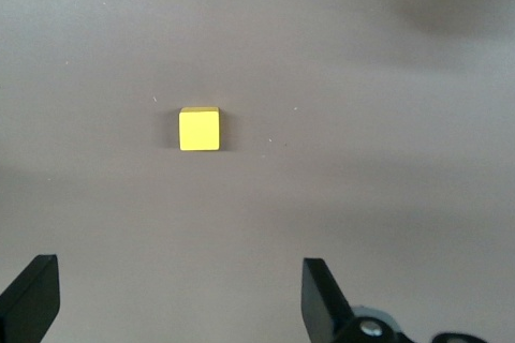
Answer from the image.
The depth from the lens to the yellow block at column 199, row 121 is 52.3 centimeters.
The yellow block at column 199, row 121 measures 5.0 centimeters across.
